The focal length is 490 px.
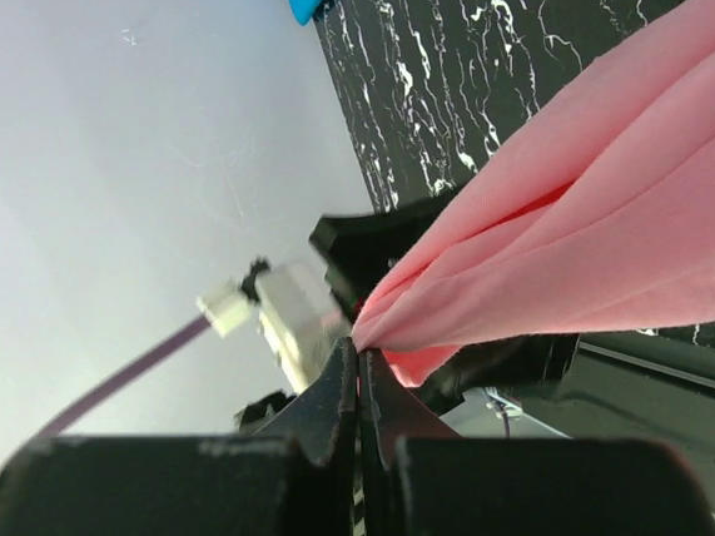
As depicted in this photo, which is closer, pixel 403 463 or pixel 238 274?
pixel 403 463

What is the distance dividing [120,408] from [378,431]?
33.58 inches

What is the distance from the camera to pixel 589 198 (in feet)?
0.397

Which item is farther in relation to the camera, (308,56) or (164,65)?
(308,56)

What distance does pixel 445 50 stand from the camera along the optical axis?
1.714 feet

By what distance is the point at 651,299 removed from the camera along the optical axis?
124mm

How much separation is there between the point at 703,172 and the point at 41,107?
0.848 m

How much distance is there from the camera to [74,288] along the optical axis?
76.3 centimetres

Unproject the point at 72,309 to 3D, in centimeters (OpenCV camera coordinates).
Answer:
(-44.6, 6.6, 76.5)

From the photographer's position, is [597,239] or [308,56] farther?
[308,56]

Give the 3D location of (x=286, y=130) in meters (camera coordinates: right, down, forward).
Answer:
(-0.122, -0.234, 0.845)

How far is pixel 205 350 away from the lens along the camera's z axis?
839 millimetres

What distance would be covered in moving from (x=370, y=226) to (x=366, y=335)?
0.154m

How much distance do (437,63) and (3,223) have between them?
25.81 inches

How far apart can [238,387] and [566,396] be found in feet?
1.820

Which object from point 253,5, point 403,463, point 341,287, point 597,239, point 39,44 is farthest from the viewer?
point 253,5

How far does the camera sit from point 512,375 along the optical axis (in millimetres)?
238

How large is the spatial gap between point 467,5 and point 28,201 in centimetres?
66.7

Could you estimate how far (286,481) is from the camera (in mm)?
34

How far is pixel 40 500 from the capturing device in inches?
1.22

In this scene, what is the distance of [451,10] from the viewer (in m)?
0.491

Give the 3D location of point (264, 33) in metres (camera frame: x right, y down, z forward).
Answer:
(-0.153, -0.387, 0.817)

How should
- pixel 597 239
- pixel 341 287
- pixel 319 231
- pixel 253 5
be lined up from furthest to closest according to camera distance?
pixel 253 5 > pixel 319 231 > pixel 341 287 > pixel 597 239
